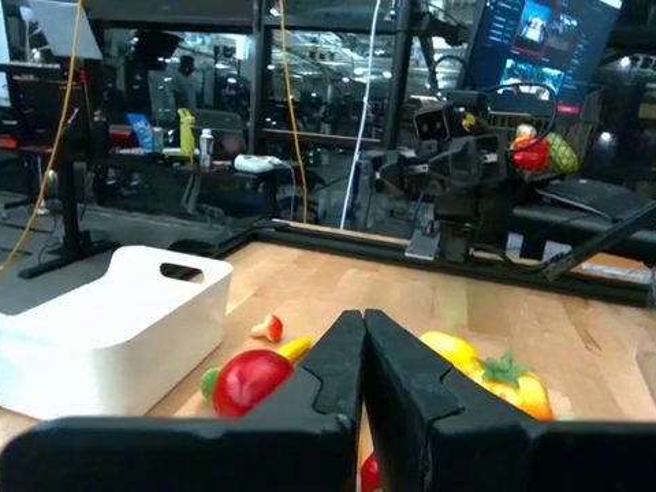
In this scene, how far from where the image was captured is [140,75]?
327.8 centimetres

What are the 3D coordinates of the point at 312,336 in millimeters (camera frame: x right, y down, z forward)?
(-18, 104, 504)

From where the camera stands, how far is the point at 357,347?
0.268ft

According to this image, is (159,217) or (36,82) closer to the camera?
(36,82)

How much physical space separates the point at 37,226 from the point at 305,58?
230.5 centimetres

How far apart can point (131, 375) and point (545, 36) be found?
3.954 feet

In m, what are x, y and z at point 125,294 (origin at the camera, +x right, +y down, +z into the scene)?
(-0.229, 0.055, 0.494)

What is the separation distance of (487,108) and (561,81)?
71.2cm

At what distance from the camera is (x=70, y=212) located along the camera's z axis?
264.1 cm

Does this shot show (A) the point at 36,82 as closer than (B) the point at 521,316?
No

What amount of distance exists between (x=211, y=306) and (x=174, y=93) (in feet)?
10.82

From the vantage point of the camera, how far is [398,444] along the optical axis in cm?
7.2

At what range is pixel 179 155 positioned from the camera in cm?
216.1

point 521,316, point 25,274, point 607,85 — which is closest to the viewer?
point 521,316

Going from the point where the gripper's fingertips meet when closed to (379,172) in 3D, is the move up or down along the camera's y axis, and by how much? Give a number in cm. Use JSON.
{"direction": "up", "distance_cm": 11.4}

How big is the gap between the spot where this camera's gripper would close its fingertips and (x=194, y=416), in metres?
0.30

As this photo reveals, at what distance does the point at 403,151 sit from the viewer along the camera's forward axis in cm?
65.5

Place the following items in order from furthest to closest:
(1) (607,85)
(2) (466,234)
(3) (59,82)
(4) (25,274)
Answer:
(1) (607,85) > (4) (25,274) > (3) (59,82) > (2) (466,234)

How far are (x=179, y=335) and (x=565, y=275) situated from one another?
2.127ft

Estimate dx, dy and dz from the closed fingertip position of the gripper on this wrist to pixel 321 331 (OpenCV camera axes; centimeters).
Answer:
(-1.7, 8.1, 41.1)

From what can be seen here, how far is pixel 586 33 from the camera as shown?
117.1 centimetres

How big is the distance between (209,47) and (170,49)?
0.29 meters

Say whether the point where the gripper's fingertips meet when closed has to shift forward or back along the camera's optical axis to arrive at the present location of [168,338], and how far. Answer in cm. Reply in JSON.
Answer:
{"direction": "forward", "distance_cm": 25.2}

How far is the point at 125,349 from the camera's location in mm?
307

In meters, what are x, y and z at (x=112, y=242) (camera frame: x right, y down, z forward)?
(-1.444, -0.022, 2.946)

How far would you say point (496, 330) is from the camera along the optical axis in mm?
562

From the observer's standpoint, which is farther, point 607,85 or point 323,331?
point 607,85
